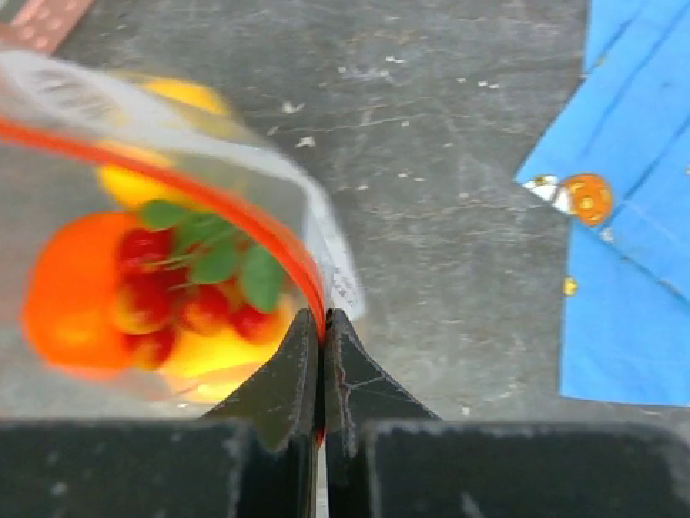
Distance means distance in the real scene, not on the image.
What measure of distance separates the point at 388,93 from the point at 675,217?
19.5cm

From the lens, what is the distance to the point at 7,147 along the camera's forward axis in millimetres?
354

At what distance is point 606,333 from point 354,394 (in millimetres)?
311

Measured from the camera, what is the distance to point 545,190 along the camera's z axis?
1.152ft

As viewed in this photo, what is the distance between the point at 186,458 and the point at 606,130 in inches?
14.73

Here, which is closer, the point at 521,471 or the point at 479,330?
the point at 521,471

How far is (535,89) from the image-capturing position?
14.00 inches

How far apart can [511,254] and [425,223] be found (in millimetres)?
58

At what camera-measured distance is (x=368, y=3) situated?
35.6cm

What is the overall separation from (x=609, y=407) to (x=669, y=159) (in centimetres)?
16.0

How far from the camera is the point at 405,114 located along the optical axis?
0.355m

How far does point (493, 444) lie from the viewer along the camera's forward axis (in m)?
0.034

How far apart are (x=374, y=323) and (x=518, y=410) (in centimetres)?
10.6

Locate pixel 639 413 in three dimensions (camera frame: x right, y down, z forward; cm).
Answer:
(18.5, 9.7, 35.4)

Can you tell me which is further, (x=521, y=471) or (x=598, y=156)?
(x=598, y=156)

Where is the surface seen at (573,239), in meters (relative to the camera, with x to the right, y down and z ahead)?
(0.144, -0.013, 0.354)

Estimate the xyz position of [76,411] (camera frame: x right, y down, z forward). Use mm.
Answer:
(-174, 98, 353)

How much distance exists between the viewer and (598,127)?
35.2cm

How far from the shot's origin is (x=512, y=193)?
0.355 metres

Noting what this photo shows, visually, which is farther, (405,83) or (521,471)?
(405,83)

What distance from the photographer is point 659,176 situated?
350mm
